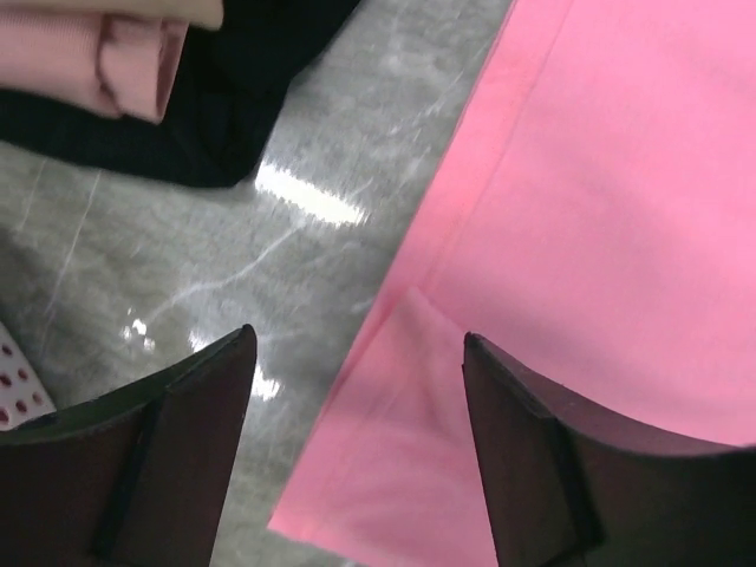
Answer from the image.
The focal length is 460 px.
The black cloth located at (238, 70) should sit in the middle of the final image. Trimming is not allowed, only adding canvas: which side, right or left?

Left

Trimming one side off the image so that the part of the pink cloth located at (111, 65) is cut out, which side goes, the left or right?

Left

Relative to the black cloth located at (238, 70), is steering to the right a move toward or away from it?

Away from

If this photo were rotated 360 degrees, which side would the pink cloth located at (111, 65) be on, left or right?

Left

